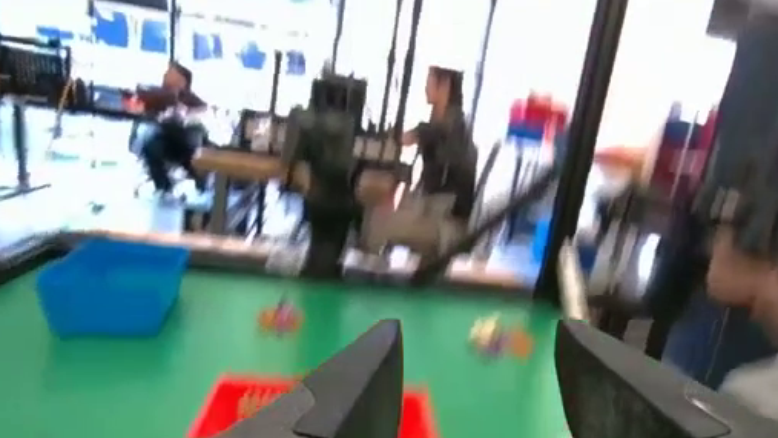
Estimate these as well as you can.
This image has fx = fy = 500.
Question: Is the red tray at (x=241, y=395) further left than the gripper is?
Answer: Yes.

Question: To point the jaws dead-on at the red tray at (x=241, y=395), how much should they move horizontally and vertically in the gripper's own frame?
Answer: It's 15.3 cm left and 16.7 cm down in the gripper's frame.

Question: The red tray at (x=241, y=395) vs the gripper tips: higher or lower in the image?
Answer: The red tray at (x=241, y=395) is lower in the image.

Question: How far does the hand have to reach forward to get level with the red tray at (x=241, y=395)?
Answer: 21.3 cm or so.

